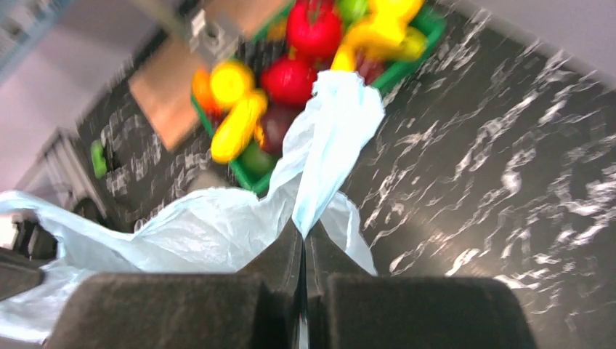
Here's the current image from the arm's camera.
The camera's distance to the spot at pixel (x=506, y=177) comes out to 42.3 centimeters.
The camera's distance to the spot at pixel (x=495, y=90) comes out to 45.4 centimeters.
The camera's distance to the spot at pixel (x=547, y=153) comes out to 41.2 centimeters.
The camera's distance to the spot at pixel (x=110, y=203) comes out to 67.3 centimeters.
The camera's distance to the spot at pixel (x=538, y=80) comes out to 43.6 centimeters.
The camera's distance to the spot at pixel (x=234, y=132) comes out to 47.2 centimeters.
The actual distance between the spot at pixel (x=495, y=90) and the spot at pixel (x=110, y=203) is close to 75.5 centimeters.
